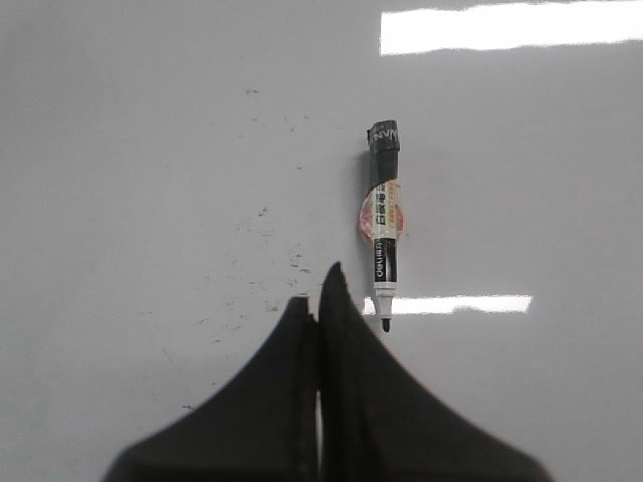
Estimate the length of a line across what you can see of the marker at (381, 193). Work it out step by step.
True size: about 13.3 cm
Edge pixels: (381, 122), (381, 324)
Size in the image = 324 - 122 = 202 px
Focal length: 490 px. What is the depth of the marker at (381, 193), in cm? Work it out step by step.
Depth = focal length * true size / size in the image = 490 * 13.3 / 202 = 32.3 cm
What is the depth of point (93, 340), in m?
0.329
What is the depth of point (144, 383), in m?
0.323
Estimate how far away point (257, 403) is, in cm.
7.3
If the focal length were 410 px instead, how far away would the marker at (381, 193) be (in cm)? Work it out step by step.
Depth = focal length * true size / size in the image = 410 * 13.3 / 202 = 27.0 cm
